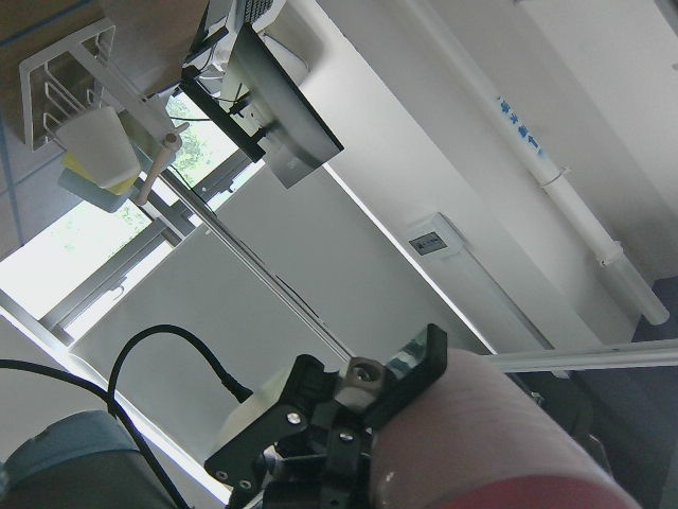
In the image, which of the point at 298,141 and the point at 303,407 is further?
the point at 298,141

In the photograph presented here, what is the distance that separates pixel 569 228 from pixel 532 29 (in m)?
1.056

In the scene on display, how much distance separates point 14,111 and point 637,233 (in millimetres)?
3166

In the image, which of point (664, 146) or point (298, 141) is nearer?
point (298, 141)

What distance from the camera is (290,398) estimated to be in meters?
0.178

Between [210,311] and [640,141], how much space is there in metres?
2.389

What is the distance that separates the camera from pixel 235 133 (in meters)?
1.220

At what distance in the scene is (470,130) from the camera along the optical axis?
98.26 inches

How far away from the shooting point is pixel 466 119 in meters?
2.492

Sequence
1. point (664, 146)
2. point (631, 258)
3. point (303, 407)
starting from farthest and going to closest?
point (631, 258), point (664, 146), point (303, 407)

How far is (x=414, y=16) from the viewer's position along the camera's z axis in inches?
92.74

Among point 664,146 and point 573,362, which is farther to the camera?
point 664,146

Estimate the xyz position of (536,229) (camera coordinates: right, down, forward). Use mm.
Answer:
(1041, -146, 2603)

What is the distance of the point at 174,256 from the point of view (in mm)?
2472

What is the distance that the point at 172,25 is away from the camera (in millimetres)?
812

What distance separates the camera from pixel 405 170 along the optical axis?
2.641 m

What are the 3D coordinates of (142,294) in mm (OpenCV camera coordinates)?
(-954, 179, 2386)

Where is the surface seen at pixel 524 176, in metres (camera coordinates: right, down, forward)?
(0.981, -0.427, 2.609)

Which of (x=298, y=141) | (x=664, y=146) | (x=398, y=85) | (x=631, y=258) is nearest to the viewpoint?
(x=298, y=141)

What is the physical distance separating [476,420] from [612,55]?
8.951 feet

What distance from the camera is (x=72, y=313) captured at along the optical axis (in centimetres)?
241.1

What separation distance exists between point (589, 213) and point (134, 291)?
7.753 ft

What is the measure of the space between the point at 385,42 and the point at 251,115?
4.453 feet
